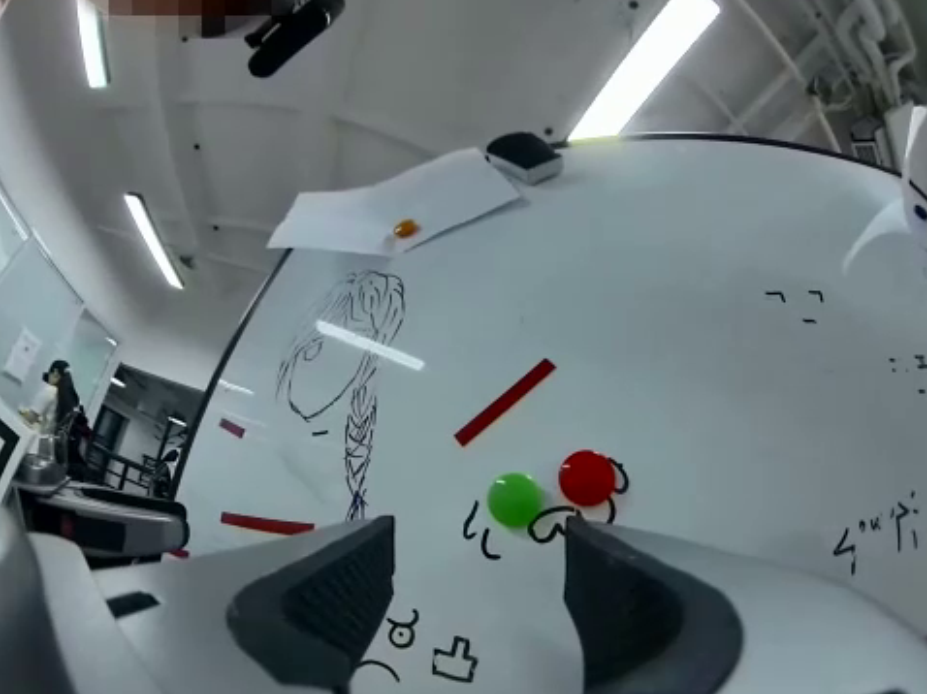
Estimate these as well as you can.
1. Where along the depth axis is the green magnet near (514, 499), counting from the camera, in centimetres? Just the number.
15.1
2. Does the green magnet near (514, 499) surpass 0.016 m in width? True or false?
True
